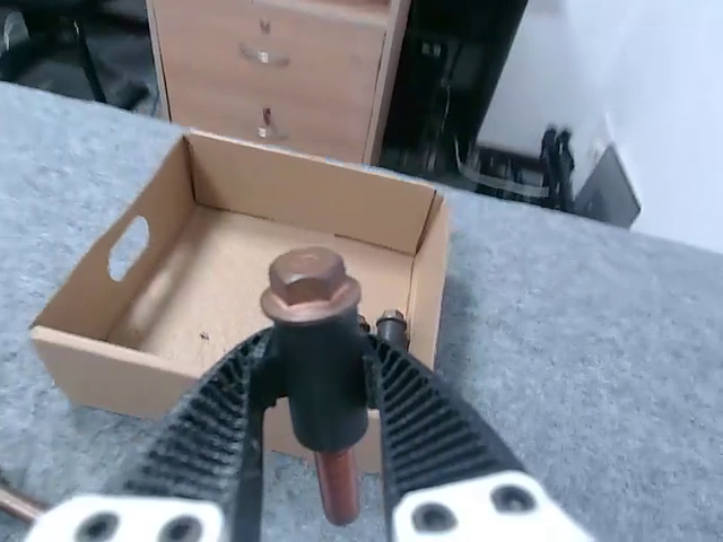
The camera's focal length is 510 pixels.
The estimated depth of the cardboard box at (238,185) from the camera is 38 centimetres.
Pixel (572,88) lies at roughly 119 centimetres from the camera.
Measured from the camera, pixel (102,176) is 42 centimetres away.
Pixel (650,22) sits 96 centimetres from the camera.
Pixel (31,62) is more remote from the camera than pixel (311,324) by 143 centimetres.
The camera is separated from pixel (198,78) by 106 centimetres.
